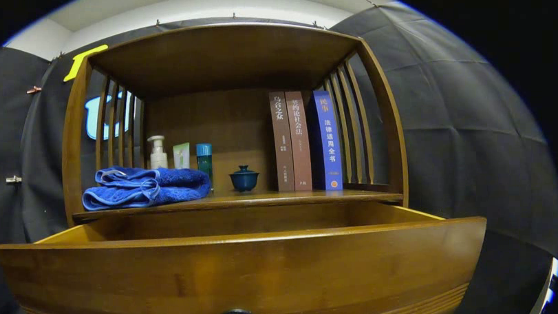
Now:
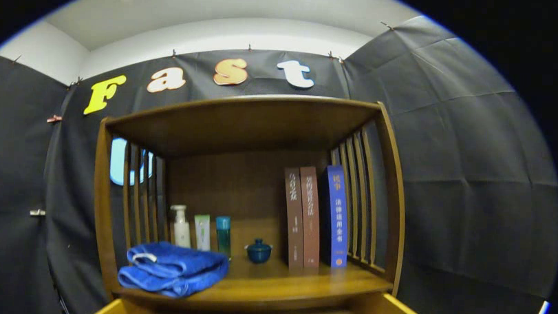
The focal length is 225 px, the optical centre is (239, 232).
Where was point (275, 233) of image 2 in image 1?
[262, 163]
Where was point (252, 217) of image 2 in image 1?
[236, 149]
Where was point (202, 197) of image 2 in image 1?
[182, 132]
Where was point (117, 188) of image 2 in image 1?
[92, 143]
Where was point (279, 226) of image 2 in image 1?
[266, 157]
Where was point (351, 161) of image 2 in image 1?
[338, 94]
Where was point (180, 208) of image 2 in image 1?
[157, 138]
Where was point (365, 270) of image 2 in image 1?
[364, 189]
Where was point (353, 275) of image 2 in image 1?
[353, 193]
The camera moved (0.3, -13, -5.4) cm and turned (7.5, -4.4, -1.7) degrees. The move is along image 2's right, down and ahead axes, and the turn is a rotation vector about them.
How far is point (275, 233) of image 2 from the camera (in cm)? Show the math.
Match in image 1: (262, 163)
Lens distortion: too large to triangulate
Depth ≈ 67.6 cm
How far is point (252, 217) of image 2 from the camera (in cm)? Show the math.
Match in image 1: (236, 149)
Lens distortion: too large to triangulate
Depth ≈ 67.8 cm
